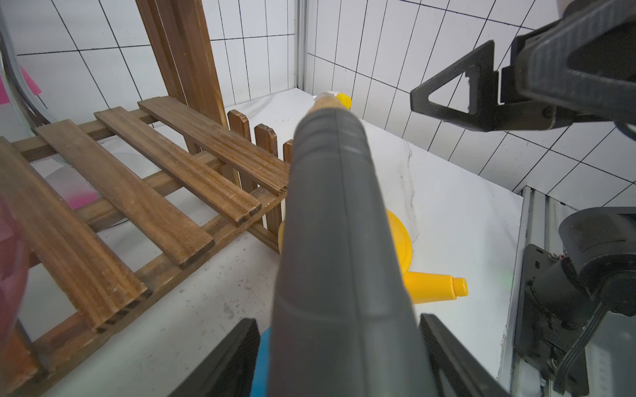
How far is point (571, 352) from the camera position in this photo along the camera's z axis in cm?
24.9

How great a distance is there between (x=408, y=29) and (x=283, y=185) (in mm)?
526

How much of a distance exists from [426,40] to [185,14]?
0.50m

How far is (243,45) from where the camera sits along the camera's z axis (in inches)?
22.39

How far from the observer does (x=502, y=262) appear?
35.3cm

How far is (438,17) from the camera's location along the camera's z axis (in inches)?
18.29

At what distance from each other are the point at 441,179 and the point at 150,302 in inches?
19.93

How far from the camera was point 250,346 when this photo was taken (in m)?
0.09

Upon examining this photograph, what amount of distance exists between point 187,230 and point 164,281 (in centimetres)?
3.1

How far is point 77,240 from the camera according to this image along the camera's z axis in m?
0.12

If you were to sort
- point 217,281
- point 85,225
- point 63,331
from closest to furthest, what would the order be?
point 63,331
point 85,225
point 217,281

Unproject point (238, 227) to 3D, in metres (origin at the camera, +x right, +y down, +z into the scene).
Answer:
(-0.059, 0.019, 0.153)

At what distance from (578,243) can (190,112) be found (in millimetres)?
447

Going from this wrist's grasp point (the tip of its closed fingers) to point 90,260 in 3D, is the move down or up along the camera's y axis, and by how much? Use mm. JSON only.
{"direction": "up", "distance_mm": 20}

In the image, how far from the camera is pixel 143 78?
1.522 feet

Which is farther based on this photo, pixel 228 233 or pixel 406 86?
pixel 406 86

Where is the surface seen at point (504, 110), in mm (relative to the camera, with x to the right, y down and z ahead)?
(142, -65, 175)

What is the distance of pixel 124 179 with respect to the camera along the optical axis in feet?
0.52

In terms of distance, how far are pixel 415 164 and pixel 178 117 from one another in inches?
17.69

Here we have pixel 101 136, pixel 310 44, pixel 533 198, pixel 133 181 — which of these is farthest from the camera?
pixel 310 44

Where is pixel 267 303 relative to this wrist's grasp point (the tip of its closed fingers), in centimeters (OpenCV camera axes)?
(-6.7, 6.4, 16.3)

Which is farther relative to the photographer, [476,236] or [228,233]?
[476,236]

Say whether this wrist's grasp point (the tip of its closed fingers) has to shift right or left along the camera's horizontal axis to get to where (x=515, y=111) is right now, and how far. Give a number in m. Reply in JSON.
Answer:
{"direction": "right", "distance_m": 0.144}

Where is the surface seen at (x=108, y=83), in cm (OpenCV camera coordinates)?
(-41.1, -20.5, 42.2)

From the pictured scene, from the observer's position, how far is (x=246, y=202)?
0.16 m

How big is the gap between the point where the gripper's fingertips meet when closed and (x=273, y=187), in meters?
0.10

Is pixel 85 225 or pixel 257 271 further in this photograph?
pixel 257 271
